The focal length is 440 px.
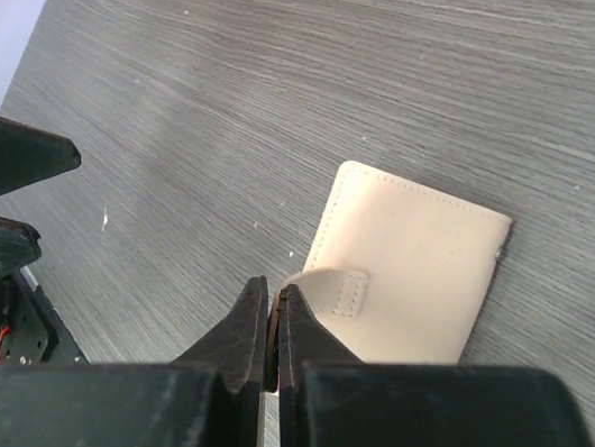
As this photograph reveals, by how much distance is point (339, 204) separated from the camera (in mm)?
245

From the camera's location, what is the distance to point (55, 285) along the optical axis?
39.6 cm

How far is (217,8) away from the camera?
1.135ft

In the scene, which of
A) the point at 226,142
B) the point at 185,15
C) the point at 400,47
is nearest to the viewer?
the point at 400,47

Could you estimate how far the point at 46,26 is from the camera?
0.52 meters

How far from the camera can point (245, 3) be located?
328mm

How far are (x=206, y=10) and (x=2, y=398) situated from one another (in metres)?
0.37

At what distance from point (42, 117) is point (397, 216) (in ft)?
1.44

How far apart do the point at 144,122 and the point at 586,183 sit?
31.7 cm

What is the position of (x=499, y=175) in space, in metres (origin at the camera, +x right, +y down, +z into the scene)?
(0.092, -0.022, 0.205)

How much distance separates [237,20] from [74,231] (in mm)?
234

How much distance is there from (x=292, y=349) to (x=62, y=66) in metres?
0.51

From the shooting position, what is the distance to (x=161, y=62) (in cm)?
37.3

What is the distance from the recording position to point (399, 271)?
20.9 centimetres

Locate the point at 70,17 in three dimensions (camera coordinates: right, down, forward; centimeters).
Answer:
(-25.5, -23.1, 48.8)

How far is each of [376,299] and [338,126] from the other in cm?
10.7

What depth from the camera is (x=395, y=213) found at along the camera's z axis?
221 millimetres

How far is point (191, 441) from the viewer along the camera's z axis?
0.04 meters

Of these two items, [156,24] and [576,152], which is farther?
[156,24]

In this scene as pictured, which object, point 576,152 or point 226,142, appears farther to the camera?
point 226,142

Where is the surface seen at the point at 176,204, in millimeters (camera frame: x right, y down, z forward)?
(-90, -14, 325)

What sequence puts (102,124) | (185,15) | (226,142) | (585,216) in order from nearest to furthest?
(585,216), (226,142), (185,15), (102,124)

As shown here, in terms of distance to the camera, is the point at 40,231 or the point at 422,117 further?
the point at 40,231
